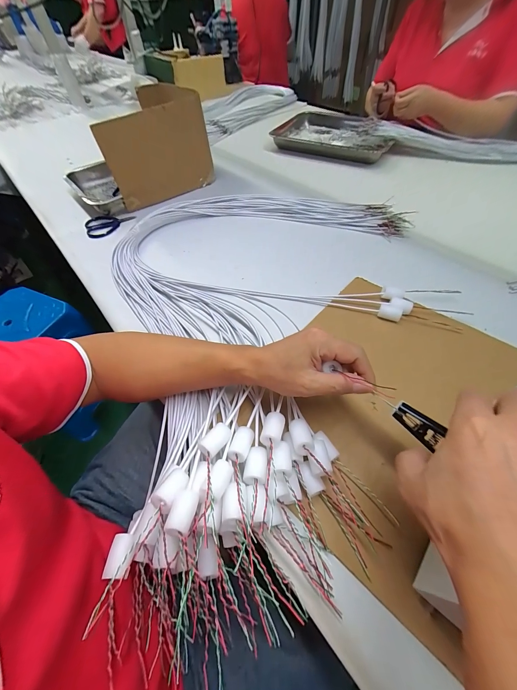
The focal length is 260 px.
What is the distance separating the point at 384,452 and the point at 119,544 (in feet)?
0.96

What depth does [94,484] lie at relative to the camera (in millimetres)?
445

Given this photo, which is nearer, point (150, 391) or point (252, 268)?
point (150, 391)

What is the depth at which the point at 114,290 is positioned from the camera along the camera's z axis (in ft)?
1.82

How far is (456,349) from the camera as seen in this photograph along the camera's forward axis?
397mm

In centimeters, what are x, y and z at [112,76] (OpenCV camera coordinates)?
(-94.7, -173.7, 170.1)

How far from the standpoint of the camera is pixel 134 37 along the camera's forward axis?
1.23 meters

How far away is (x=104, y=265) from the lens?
0.58m

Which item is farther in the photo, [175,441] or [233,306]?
[233,306]

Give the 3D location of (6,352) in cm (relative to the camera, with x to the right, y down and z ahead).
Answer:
(-25.2, 0.7, 26.3)

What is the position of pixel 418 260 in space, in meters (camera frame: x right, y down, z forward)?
(0.345, -0.181, 0.565)

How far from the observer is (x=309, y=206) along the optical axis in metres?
0.62

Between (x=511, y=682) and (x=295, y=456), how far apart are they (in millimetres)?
193

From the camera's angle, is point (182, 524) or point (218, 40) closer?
point (182, 524)

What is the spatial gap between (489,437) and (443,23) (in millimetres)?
1270

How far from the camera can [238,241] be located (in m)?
0.69

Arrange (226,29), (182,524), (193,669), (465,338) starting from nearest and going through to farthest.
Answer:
(182,524), (193,669), (465,338), (226,29)

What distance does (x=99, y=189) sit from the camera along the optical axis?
761mm

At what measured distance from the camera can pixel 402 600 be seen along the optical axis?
9.31 inches

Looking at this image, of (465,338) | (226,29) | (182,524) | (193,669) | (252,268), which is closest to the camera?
(182,524)

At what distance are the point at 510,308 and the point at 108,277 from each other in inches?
30.46

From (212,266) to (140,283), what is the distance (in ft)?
0.85

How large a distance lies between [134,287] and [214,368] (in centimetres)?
27.8
